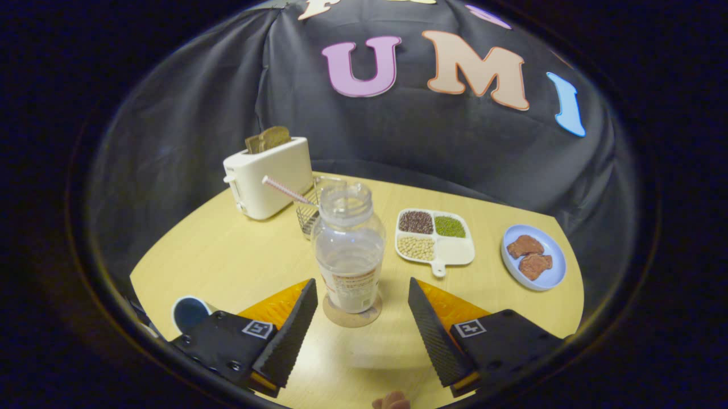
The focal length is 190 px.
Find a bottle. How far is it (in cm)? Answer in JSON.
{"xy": [347, 236], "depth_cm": 12.7}
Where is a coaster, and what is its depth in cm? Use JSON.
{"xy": [347, 320], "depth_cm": 21.4}
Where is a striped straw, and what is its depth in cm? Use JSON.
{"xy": [266, 180], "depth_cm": 24.5}
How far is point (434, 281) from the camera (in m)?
0.27
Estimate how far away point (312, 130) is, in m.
0.75
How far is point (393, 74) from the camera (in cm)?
44.7
